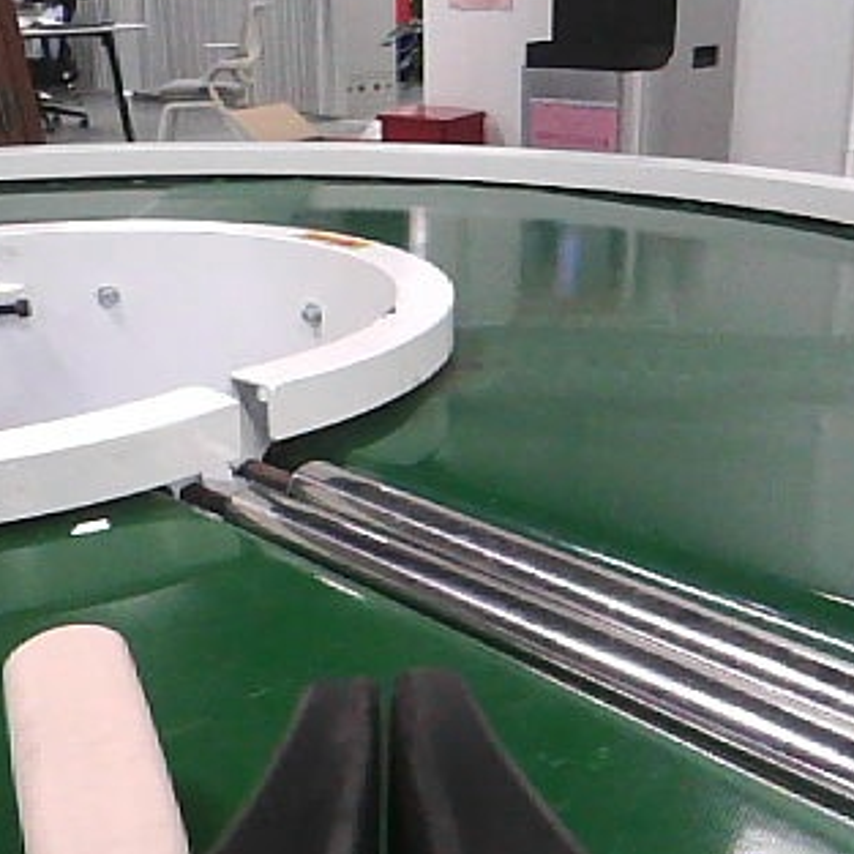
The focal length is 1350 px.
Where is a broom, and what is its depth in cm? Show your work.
Pixel: (96, 795)
Edge pixels: (20, 823), (172, 781)
Size in the image = sqrt((172 - 20)**2 + (823 - 781)**2) = 158 px
Real size ~ 3.9 cm
Depth = focal length * real size / size in the image = 1350 * 3.9 / 158 = 33.3 cm
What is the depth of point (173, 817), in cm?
33.8
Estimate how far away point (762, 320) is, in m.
0.98
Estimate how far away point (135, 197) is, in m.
1.58
